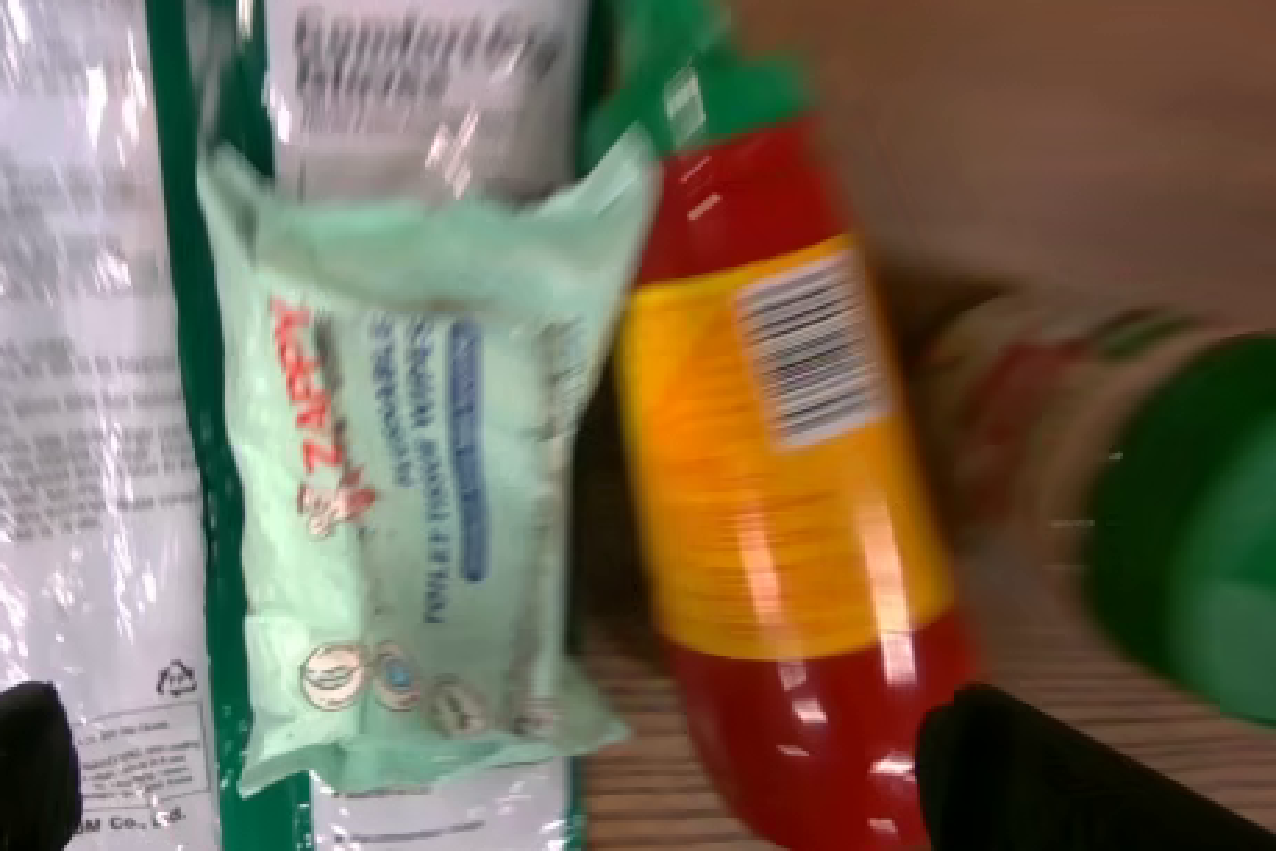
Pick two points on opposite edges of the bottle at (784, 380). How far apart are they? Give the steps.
Actual size ≈ 4.9 cm
Endpoints: (624, 424), (887, 352)
Size in pixels = √((887 - 624)² + (424 - 352)²) = 273 px
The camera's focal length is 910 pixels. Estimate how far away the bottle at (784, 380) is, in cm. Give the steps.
Depth = focal length · actual size / size in pixels = 910 · 4.9 / 273 = 16.3 cm
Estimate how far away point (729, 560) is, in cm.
16.4
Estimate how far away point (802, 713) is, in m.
0.164
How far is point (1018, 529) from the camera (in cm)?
17.4
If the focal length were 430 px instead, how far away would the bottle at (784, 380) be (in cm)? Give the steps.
Depth = focal length · actual size / size in pixels = 430 · 4.9 / 273 = 7.7 cm
